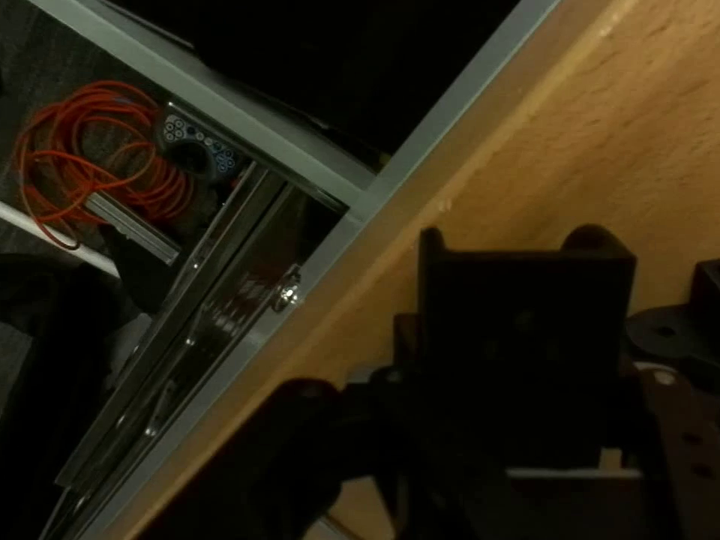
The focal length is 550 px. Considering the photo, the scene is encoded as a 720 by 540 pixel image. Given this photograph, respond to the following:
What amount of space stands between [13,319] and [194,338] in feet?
4.011

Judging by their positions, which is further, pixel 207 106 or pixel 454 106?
pixel 207 106

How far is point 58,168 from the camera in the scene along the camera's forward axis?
1.207 meters

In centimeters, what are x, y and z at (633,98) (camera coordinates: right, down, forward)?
(7.7, -4.8, 15.0)

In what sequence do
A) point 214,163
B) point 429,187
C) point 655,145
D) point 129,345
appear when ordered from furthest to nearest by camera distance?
point 129,345
point 214,163
point 429,187
point 655,145

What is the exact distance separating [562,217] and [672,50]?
55 mm

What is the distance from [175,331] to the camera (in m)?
0.540

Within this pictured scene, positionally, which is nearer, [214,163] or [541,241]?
[541,241]

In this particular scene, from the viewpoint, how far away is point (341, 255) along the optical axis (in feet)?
0.742

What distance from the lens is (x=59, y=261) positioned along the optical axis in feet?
4.476

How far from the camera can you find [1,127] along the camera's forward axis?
1.193 meters

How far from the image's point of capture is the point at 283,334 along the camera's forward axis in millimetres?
234

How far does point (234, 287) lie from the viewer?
0.426 m

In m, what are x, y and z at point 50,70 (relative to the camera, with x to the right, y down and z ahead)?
(-0.606, -0.393, 1.123)

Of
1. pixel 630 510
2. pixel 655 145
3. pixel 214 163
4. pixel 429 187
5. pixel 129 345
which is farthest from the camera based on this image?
pixel 129 345

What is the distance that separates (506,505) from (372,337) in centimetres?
12.6

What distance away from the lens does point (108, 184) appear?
3.832 ft

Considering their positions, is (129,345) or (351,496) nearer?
(351,496)

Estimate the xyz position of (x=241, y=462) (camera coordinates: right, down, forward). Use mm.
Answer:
(-20, 33, 97)

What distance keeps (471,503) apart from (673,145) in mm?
131

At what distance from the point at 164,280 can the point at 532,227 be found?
1242mm

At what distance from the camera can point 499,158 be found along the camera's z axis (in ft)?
0.533

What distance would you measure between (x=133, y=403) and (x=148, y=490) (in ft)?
0.887
